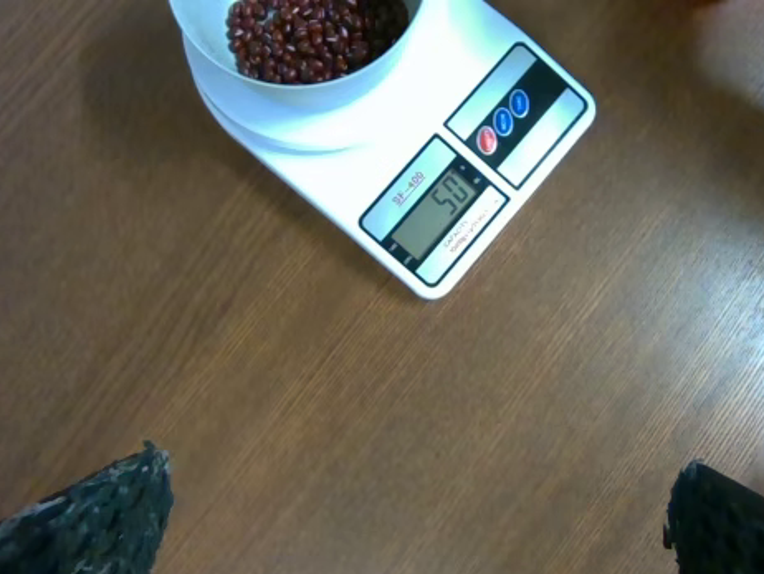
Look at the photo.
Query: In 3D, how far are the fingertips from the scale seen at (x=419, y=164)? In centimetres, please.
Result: 22.8
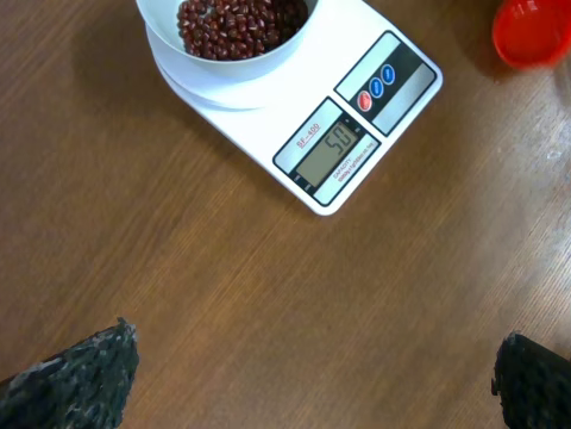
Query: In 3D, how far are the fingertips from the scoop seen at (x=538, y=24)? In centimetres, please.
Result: 33.0
